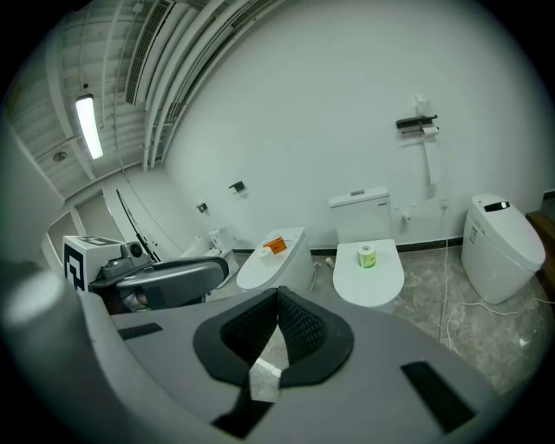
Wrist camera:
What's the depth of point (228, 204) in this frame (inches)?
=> I'd say 75.4in.
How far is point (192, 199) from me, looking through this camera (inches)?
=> I'd estimate 98.1in.
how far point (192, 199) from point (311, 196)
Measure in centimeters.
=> Around 250.0cm, point to point.
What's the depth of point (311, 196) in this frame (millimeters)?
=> It's 1200mm away.
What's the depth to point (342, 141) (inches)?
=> It's roughly 32.7in from the lens.
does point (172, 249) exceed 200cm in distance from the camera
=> Yes.
